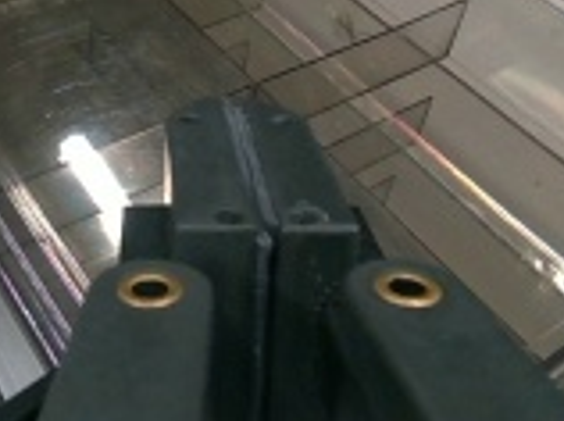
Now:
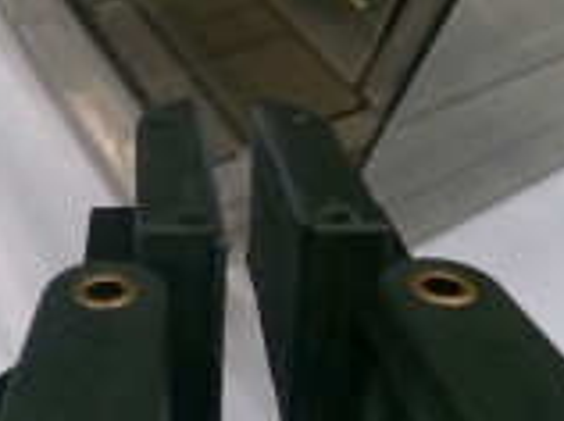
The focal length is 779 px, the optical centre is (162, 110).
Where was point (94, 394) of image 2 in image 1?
on the gripper
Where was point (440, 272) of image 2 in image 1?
on the gripper
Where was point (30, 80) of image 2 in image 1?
out of view
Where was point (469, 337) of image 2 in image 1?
on the gripper
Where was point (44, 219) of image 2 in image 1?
out of view
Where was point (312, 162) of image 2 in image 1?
on the gripper
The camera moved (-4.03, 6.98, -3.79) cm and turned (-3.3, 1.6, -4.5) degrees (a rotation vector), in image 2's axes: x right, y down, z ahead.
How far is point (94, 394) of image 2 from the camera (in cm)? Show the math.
Same point in image 1: it moves with the camera, so can't triangulate
Estimated depth ≈ 5.6 cm
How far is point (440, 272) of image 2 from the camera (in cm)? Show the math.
Same point in image 1: it moves with the camera, so can't triangulate
Estimated depth ≈ 7.0 cm
